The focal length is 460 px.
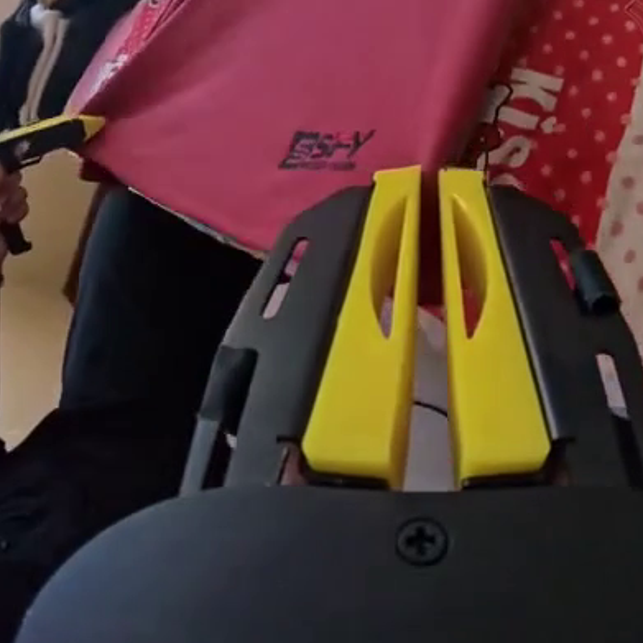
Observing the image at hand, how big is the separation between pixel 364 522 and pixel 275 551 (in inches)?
0.45

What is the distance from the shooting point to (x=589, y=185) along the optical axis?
26.8 centimetres

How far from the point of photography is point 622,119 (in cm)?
25.2

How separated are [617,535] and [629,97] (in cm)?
32.5

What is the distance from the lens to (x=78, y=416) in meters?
0.584

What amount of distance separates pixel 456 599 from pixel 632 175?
304mm

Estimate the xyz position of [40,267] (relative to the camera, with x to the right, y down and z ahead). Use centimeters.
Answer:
(-129.7, -16.7, 196.1)

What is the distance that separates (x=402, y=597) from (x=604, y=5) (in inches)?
15.67

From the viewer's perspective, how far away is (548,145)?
28.3 centimetres

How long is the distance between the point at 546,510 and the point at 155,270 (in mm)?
625

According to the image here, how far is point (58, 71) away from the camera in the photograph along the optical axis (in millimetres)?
826

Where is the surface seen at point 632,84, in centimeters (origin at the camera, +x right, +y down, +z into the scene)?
(22.2, -16.0, 24.6)

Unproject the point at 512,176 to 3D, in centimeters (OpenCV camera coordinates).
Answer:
(12.8, -9.4, 28.0)

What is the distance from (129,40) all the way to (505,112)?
0.729 meters

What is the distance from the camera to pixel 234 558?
56 mm

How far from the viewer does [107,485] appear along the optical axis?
20.11 inches

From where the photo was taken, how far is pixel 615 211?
0.844 feet

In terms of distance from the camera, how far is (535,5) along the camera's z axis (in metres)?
0.283
